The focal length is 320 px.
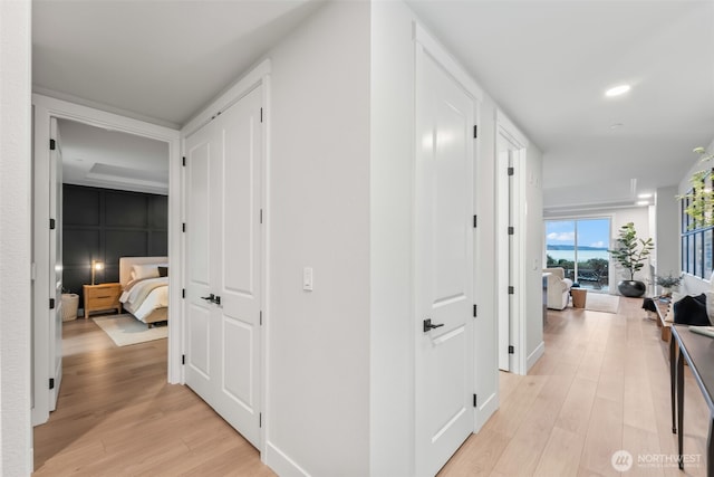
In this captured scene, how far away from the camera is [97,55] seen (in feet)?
6.65

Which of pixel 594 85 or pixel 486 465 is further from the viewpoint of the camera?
pixel 594 85

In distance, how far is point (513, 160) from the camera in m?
3.30

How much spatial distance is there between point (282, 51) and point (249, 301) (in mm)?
1566

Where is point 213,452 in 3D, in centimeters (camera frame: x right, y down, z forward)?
(-92, 138, 206)

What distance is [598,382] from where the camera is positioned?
3.04 metres

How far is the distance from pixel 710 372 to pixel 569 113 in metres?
2.38

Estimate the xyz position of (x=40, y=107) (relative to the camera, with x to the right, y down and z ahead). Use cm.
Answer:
(-239, -98, 242)

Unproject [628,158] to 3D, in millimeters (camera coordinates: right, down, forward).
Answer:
(3654, -1081, 4312)

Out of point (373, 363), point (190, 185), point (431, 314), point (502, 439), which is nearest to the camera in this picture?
point (373, 363)

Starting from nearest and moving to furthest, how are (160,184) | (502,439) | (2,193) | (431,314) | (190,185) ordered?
(2,193) < (431,314) < (502,439) < (190,185) < (160,184)

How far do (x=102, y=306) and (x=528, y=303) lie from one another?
6903mm

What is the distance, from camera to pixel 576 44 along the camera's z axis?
6.23ft

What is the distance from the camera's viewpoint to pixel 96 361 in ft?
12.0

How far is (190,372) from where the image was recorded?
9.71 feet

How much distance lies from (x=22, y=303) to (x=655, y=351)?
5.61 m

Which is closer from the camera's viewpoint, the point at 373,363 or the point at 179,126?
the point at 373,363

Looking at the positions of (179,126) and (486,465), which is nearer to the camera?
(486,465)

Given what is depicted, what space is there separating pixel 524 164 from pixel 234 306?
3049mm

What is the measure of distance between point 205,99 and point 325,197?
1.78m

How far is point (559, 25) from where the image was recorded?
5.70 feet

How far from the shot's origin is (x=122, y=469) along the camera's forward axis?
191cm

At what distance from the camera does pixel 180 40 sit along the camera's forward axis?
187cm
